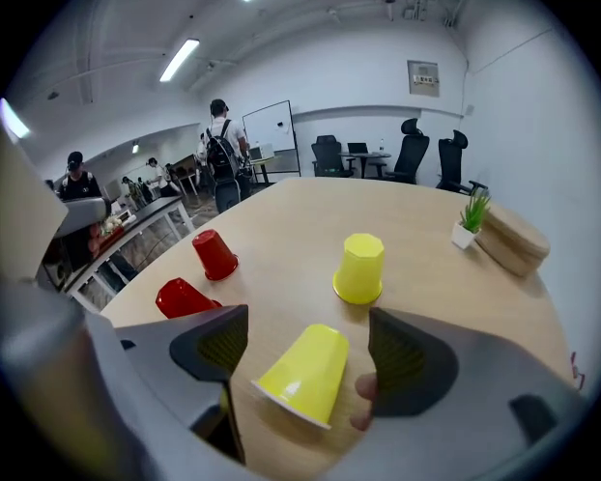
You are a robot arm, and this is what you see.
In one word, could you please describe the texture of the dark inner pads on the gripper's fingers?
Ridged
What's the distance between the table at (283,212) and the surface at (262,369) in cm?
38.6 centimetres
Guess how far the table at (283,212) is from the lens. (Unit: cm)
43.9 centimetres
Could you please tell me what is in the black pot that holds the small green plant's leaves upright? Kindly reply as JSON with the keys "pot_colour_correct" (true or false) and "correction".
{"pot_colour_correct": false, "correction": "The small green plant is in a white pot, not a black one; what fills the pot can't be seen clearly."}
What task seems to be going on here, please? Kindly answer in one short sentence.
The gripper seems to be picking up or arranging plastic cups on a table.
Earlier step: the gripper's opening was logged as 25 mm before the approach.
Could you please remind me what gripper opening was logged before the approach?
It was 25 mm.
